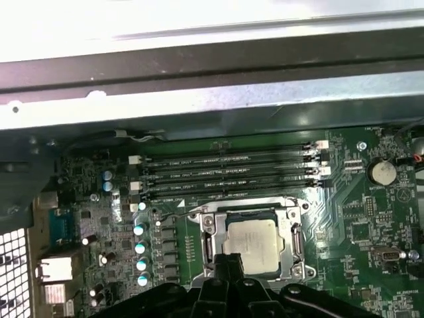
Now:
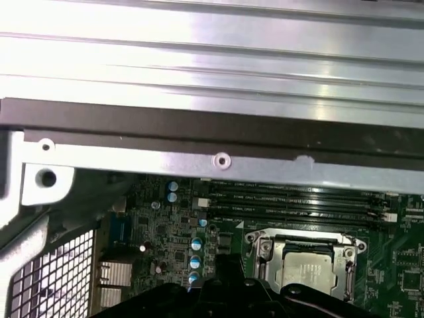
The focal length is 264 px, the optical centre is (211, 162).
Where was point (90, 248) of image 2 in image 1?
[22, 246]
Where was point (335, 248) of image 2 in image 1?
[277, 211]
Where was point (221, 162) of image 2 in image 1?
[15, 111]
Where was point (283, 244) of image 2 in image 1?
[224, 215]
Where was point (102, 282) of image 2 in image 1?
[44, 280]
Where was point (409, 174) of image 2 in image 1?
[203, 91]
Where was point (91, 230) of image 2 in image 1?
[21, 229]
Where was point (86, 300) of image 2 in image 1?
[26, 299]
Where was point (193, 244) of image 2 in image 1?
[135, 229]
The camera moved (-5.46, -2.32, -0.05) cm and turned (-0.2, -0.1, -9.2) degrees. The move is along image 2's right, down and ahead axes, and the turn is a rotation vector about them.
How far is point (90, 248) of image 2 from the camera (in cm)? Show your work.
Match in image 1: (22, 246)
Lens distortion: small
With the camera's turn undone = (22, 246) rotated by (0.2, 0.1, 9.2) degrees = (12, 214)
Parallax in x = 12 - 90 = -78 px
Pixels from centre = 12 - 211 = -199 px
Depth = (focal length · move right - pixels from centre · move ahead) / parallax = (264 · (-5.46) - (-199) · (-0.05)) / (-78) = (-1441.44 - 9.95) / (-78) = -1451.39 / (-78) = 18.6 cm
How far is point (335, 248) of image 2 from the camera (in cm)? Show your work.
Match in image 1: (277, 211)
Lens distortion: small
With the camera's turn undone = (277, 211) rotated by (0.2, 0.1, 9.2) degrees = (269, 220)
Parallax in x = 269 - 335 = -66 px
Pixels from centre = 269 - 211 = 58 px
Depth = (focal length · move right - pixels from centre · move ahead) / parallax = (264 · (-5.46) - 58 · (-0.05)) / (-66) = (-1441.44 - (-2.9)) / (-66) = -1438.54 / (-66) = 21.8 cm
